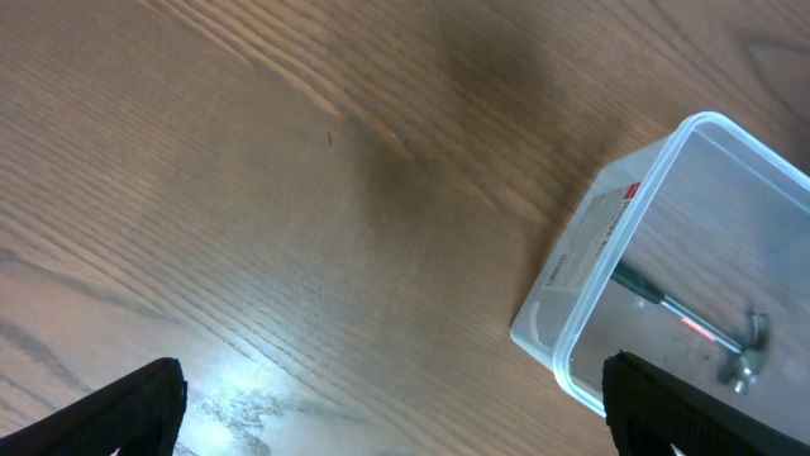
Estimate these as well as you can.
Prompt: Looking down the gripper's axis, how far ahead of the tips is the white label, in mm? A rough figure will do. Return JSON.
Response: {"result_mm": 180}

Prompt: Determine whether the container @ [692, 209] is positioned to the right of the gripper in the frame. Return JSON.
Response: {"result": true}

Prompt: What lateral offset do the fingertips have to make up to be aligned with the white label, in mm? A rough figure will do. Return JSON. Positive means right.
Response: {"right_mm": 131}

